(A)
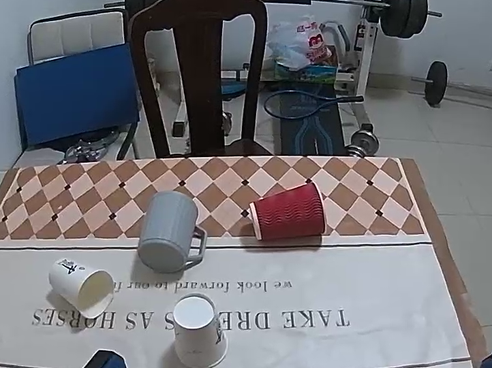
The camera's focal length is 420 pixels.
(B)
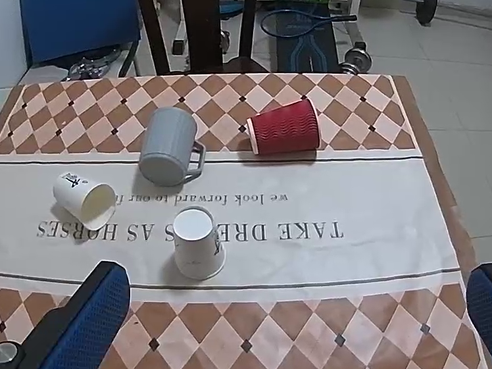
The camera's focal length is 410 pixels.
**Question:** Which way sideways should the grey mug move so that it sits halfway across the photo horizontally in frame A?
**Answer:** right

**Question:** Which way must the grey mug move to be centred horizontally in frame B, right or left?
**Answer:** right

